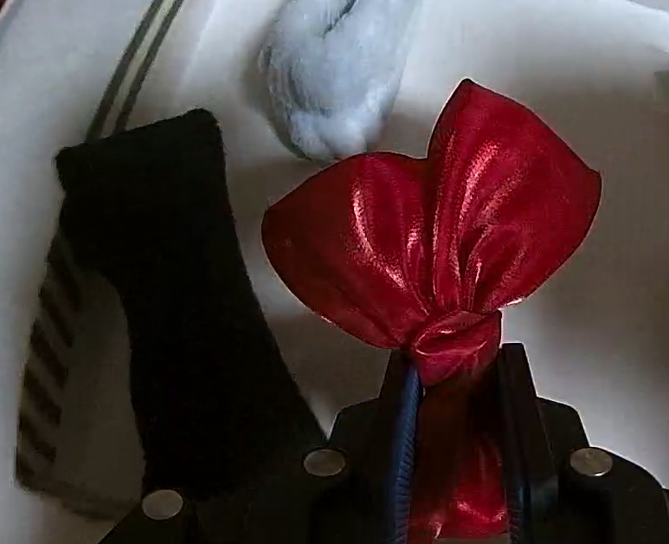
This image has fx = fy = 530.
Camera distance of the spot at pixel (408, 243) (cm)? 10.7 cm
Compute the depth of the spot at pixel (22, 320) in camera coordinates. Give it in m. 0.171 m
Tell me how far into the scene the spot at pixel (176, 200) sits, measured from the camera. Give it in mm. 135 mm
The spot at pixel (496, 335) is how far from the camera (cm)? 11.1 cm
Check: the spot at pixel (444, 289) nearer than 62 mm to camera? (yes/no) no
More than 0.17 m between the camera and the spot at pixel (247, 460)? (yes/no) no
